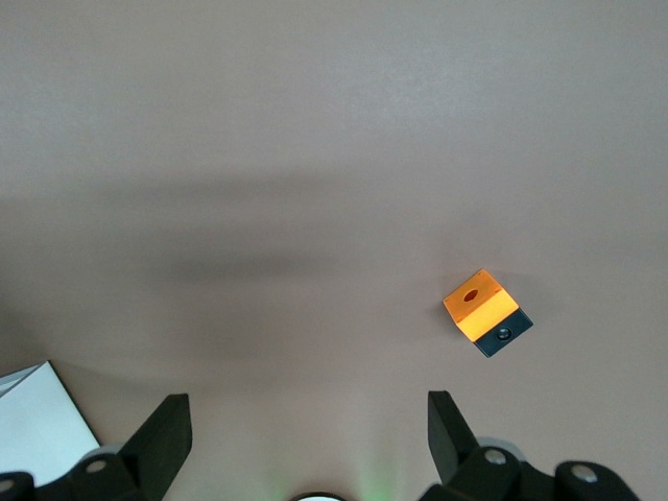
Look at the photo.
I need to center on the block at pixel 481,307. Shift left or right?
right

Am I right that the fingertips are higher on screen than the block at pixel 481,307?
no

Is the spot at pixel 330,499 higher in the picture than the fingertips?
no

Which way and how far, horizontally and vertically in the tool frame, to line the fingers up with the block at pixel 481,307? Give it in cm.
right by 18.9 cm, down by 4.4 cm

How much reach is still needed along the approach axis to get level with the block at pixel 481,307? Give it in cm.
approximately 31.8 cm

